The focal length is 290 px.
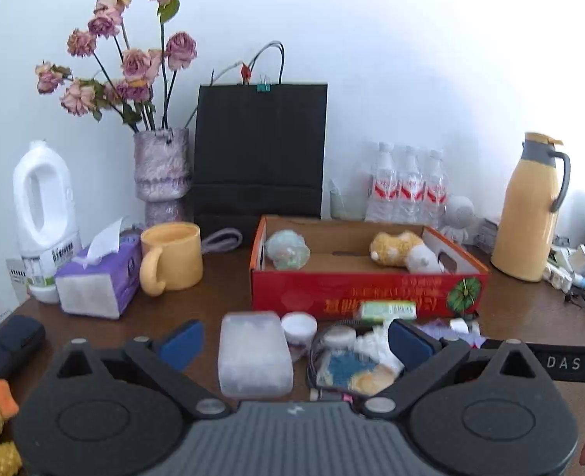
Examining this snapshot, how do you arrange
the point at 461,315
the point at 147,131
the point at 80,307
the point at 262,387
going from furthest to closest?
the point at 147,131, the point at 461,315, the point at 80,307, the point at 262,387

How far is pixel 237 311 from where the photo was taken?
36.8cm

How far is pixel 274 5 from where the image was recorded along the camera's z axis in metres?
0.517

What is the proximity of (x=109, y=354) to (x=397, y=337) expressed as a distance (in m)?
0.119

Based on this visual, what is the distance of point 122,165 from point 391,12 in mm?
769

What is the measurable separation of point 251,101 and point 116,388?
0.542 metres

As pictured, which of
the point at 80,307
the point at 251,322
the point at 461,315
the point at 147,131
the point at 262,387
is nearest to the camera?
the point at 262,387

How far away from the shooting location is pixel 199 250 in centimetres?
43.0

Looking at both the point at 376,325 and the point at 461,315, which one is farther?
the point at 461,315

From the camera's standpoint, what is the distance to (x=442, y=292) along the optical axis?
34.3 cm

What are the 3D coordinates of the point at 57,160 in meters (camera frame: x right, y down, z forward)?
(-0.356, -0.123, 0.322)

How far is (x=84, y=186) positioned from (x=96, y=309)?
0.536m

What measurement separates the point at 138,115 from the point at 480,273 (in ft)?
2.181

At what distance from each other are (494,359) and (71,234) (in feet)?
1.661

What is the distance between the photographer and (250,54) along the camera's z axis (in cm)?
56.0

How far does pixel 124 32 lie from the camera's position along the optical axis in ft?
1.298

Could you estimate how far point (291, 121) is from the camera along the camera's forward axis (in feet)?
1.671

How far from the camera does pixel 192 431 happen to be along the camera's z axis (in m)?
0.048

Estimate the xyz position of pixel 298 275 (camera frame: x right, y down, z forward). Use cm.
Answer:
(0.7, 4.2, 32.9)

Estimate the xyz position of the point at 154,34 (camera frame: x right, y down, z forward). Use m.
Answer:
(-0.345, -0.512, 0.533)

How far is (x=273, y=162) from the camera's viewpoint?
53.5 centimetres

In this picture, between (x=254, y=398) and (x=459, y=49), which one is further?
(x=459, y=49)
